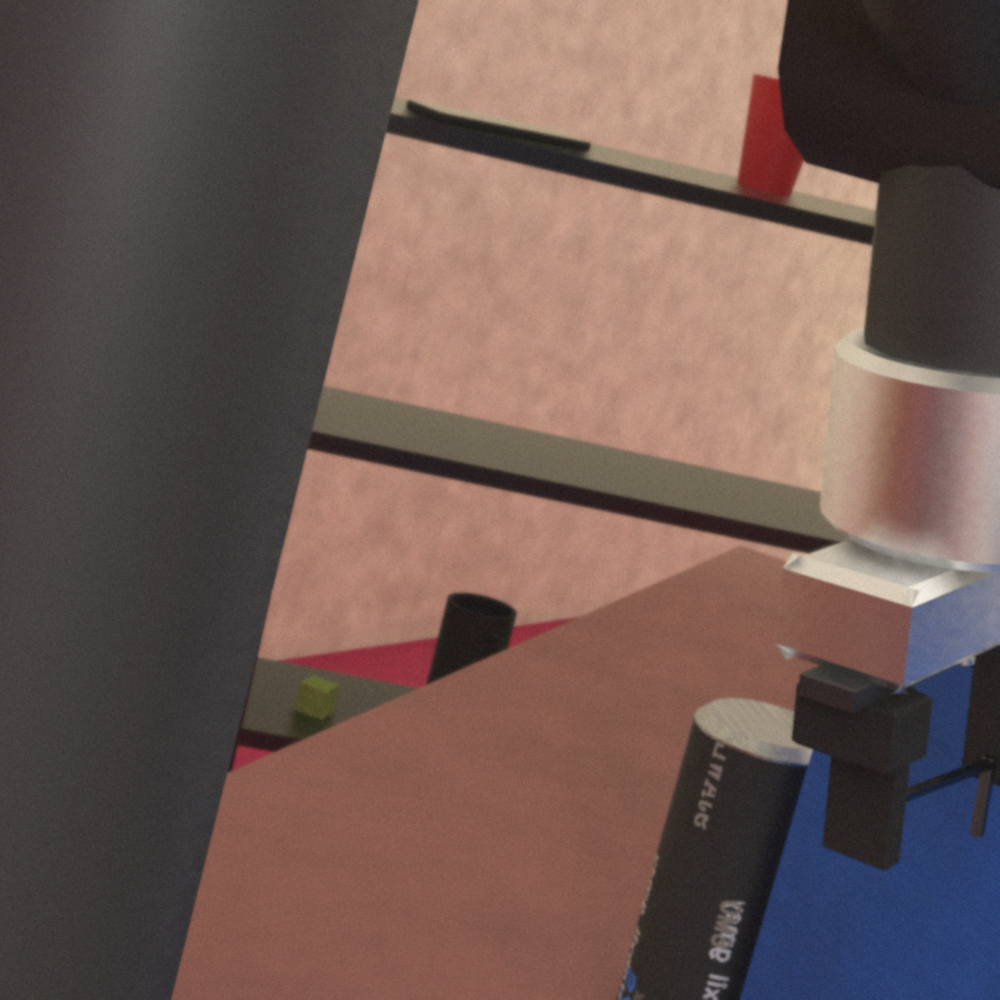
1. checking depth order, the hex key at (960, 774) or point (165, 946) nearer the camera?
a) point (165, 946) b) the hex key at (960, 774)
a)
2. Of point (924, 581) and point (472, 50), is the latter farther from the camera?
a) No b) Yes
b)
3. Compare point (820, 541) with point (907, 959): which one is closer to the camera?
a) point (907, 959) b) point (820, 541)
a)
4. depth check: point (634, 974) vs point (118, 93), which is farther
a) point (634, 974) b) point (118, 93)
a)
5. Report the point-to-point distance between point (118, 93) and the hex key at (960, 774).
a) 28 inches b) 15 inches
b)
